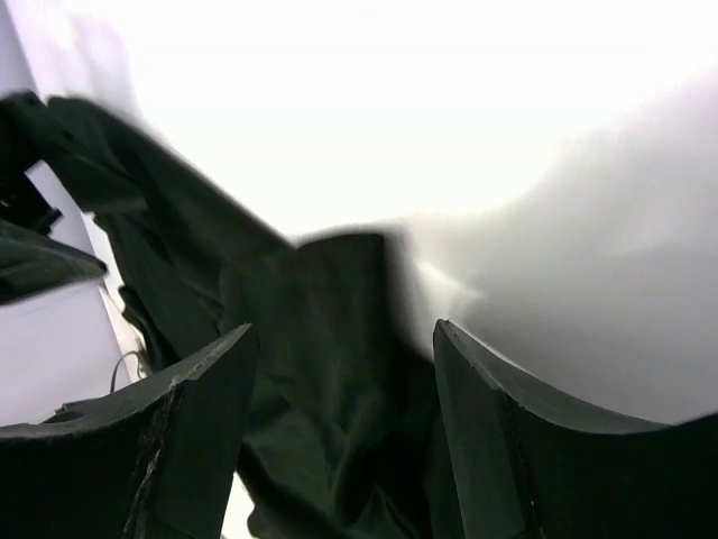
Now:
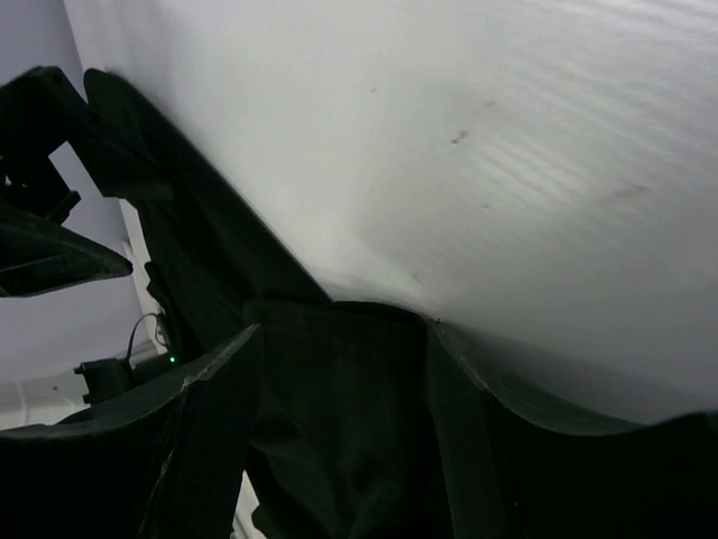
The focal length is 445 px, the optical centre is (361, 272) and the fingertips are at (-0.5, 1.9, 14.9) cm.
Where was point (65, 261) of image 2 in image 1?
[41, 267]
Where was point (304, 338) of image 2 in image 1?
[278, 285]
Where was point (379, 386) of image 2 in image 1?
[351, 304]
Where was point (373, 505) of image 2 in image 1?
[356, 429]
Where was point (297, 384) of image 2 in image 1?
[280, 339]
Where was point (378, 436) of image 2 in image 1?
[357, 355]
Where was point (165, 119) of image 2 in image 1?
[135, 131]
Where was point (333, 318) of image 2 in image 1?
[304, 256]
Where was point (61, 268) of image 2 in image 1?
[37, 275]
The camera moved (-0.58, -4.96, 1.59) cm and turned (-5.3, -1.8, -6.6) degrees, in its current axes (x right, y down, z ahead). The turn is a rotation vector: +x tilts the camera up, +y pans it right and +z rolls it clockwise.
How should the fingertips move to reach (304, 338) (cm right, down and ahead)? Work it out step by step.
Same point in image 1: (278, 285)
Lens distortion: small
Without the rotation = (278, 285) rotated by (5.3, 1.8, 6.6) degrees = (294, 235)
Parallax in y = 235 - 338 = -103 px
Pixels from centre = 235 - 272 = -37 px
Depth = (focal length * move down - pixels from centre * move ahead) / parallax = (445 * (-4.96) - (-37) * 1.59) / (-103) = (-2207.2 - (-58.83)) / (-103) = -2148.37 / (-103) = 20.9 cm
Right of the camera = (x - centre x) * depth / focal length = (304 - 361) * 20.9 / 445 = -2.7 cm
Down from the camera = (y - centre y) * depth / focal length = (338 - 272) * 20.9 / 445 = 3.1 cm
From the fingertips = (right, down, depth) - fingertips = (-2.7, 3.1, 20.9) - (-0.5, 1.9, 14.9) = (-2.2, 1.2, 6.0) cm
Between the fingers? no
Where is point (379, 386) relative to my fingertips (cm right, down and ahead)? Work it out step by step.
Same point in image 1: (351, 304)
Lens distortion: small
Without the rotation = (351, 304) rotated by (5.3, 1.8, 6.6) degrees = (364, 262)
Parallax in y = 262 - 386 = -124 px
Pixels from centre = 262 - 272 = -10 px
Depth = (focal length * move down - pixels from centre * move ahead) / parallax = (445 * (-4.96) - (-10) * 1.59) / (-124) = (-2207.2 - (-15.9)) / (-124) = -2191.3 / (-124) = 17.7 cm
Right of the camera = (x - centre x) * depth / focal length = (379 - 361) * 17.7 / 445 = 0.7 cm
Down from the camera = (y - centre y) * depth / focal length = (386 - 272) * 17.7 / 445 = 4.5 cm
From the fingertips = (right, down, depth) - fingertips = (0.7, 4.5, 17.7) - (-0.5, 1.9, 14.9) = (1.2, 2.6, 2.8) cm
Between the fingers? no
